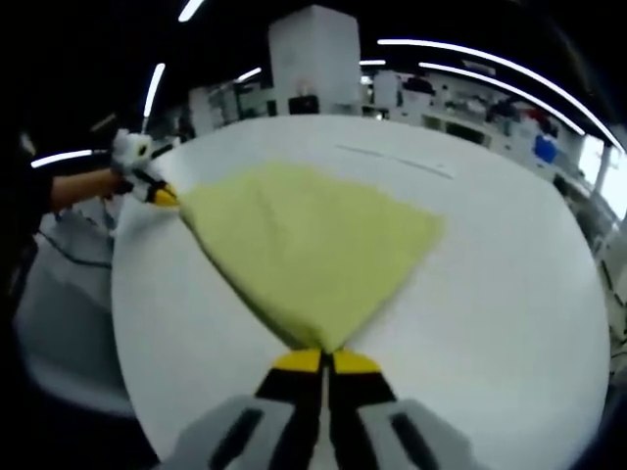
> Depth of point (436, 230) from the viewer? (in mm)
218 millimeters
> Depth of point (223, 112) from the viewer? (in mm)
4271 millimeters
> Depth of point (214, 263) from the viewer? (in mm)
203 millimeters
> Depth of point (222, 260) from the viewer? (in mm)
197 millimeters
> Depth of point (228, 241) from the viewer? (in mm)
217 millimeters
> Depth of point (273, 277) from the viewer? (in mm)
173 millimeters
